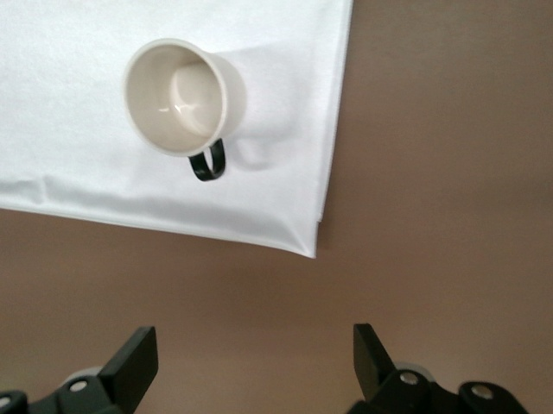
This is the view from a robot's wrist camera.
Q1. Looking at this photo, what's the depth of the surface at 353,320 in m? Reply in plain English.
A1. Roughly 0.419 metres from the viewpoint.

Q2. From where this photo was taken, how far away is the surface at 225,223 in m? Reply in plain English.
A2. That's 0.401 metres.

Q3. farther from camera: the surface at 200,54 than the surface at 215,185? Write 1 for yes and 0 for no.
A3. 0

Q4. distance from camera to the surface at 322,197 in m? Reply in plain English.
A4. 0.374 metres or so.

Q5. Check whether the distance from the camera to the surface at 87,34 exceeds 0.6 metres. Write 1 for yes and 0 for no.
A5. 0

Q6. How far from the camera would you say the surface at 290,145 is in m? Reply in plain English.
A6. 0.362 metres from the camera.

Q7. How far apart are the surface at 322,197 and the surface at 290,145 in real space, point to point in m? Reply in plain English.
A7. Straight line: 0.068 metres.

